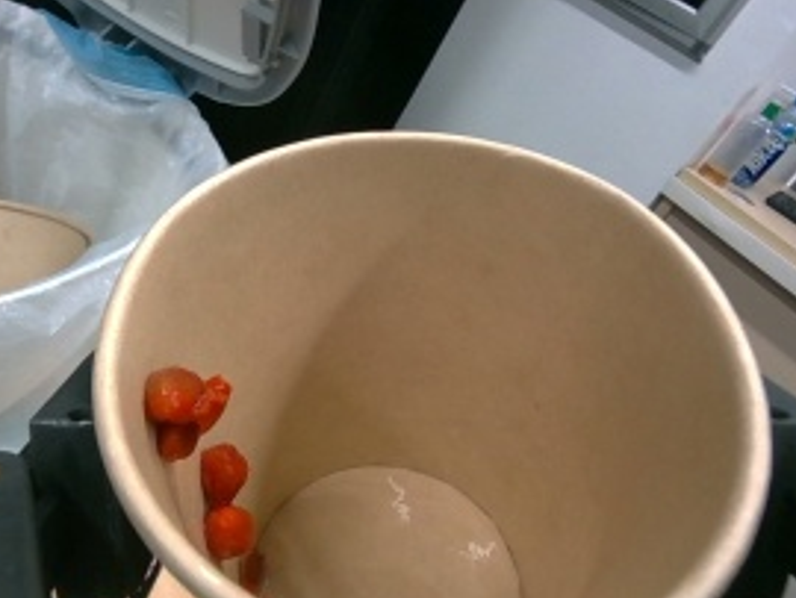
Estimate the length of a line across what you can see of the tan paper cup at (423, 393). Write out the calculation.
Real size: about 7.1 cm
Endpoints: (95, 393), (762, 393)
Size in pixels = 762 - 95 = 667 px
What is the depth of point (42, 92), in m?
0.300
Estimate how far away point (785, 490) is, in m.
0.072
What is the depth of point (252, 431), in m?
0.123
